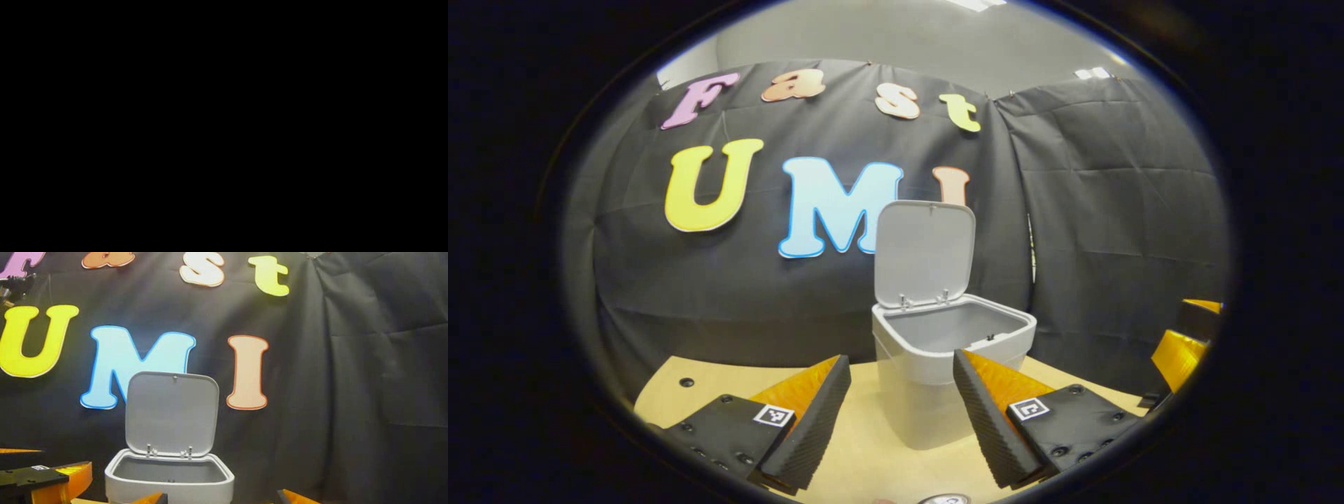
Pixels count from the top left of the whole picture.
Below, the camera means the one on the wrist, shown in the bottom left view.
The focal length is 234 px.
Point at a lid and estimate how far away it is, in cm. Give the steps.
Location: (171, 412)
Endpoints: (125, 410), (217, 417)
Size in the image = √((217 − 125)² + (417 − 410)²) = 92 px
Physical size ≈ 20.7 cm
Distance from the camera = focal length × physical size ÷ size in the image = 234 × 20.7 ÷ 92 = 52.6 cm
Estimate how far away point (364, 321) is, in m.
0.810
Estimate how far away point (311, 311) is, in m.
0.952
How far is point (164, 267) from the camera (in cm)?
77.7
